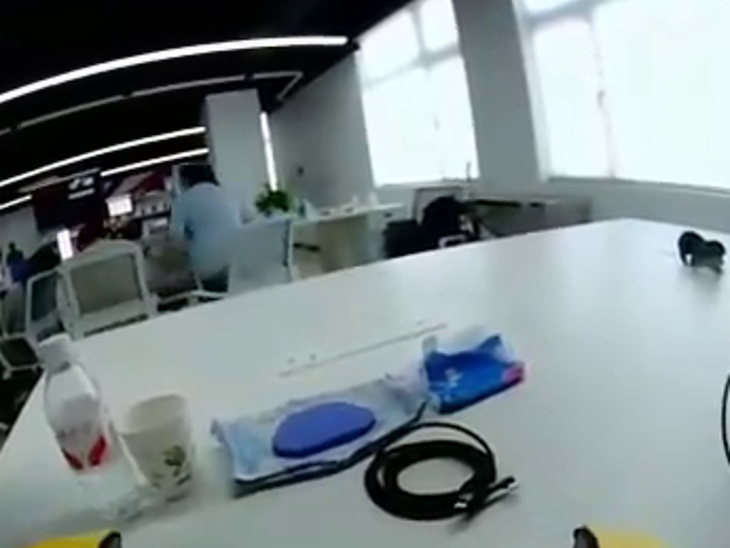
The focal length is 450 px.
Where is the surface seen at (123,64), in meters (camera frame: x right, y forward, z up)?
(-2.142, 3.403, 2.043)

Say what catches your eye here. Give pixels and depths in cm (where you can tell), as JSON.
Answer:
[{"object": "tabletop", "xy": [608, 356], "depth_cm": 54.1}, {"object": "coiled black cable", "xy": [430, 470]}, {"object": "light blue pouch", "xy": [312, 434], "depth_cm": 42.7}, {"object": "blue packet", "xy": [470, 371], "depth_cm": 52.6}]

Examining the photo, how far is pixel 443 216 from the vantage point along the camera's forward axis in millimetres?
2904

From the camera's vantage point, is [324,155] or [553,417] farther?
[324,155]

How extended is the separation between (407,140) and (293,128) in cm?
265.4

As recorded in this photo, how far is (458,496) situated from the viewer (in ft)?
1.018

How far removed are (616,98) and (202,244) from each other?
2.562 metres

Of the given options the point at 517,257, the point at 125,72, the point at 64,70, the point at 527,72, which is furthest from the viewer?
the point at 125,72

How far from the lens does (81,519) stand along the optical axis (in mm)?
321

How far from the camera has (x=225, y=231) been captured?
2.151 meters

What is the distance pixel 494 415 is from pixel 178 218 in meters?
2.055

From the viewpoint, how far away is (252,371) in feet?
2.131

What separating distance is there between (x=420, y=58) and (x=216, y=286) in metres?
2.973

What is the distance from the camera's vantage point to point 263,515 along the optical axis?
1.082 feet

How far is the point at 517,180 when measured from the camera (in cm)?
316.5

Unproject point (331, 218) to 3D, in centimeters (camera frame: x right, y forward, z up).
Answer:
(-26.9, 363.8, 45.0)

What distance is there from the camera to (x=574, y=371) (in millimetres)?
518

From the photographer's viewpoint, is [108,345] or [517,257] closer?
[108,345]
